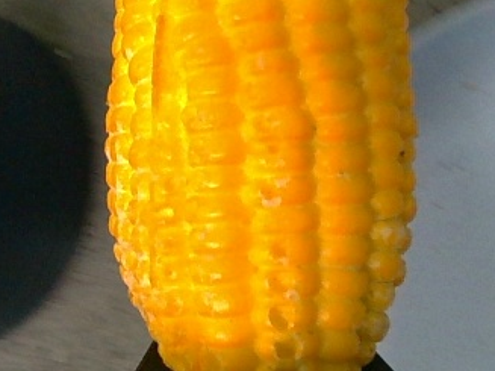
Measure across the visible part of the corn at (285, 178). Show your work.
Actual span ~ 4.2 cm
Opposite edges: (108, 178), (414, 178)
Span in pixels = 414 - 108 = 306 px
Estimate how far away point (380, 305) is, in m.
0.077
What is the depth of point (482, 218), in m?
0.185
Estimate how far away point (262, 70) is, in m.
0.074
